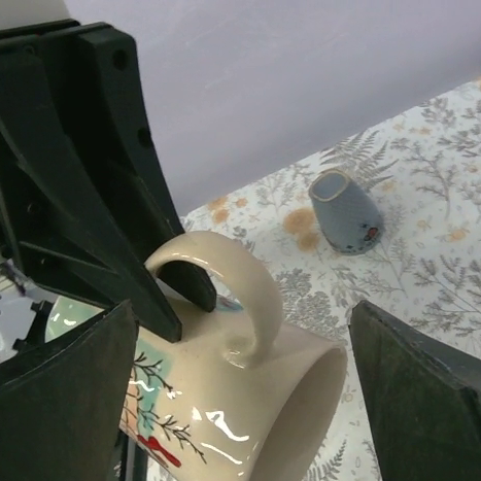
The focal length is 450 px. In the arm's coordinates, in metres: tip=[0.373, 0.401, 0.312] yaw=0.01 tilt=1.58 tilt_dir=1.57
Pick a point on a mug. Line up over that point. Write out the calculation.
Mug: at (233, 393)
Going straight down, the gripper lands at: (266, 330)
Gap right in the image ≈ -0.023 m
Gap up in the image ≈ -0.013 m
Image right, in the arm's axes = (cos(yaw), sin(yaw)) = (cos(0.01), sin(0.01)) = (1.000, 0.010)
Image up, in the arm's axes = (-sin(yaw), cos(yaw)) = (-0.010, 1.000)
Move = gap right × image right + gap up × image up = -0.023 × (1.000, 0.010) + (-0.013) × (-0.010, 1.000) = (-0.023, -0.013) m
Target = tip + move = (0.373, 0.401) + (-0.023, -0.013) = (0.350, 0.388) m
Distance to move = √((-0.023)² + (-0.013)²) = 0.026 m
Lined up before moving (within 0.02 m)? 0.026 ≥ 0.02, so no
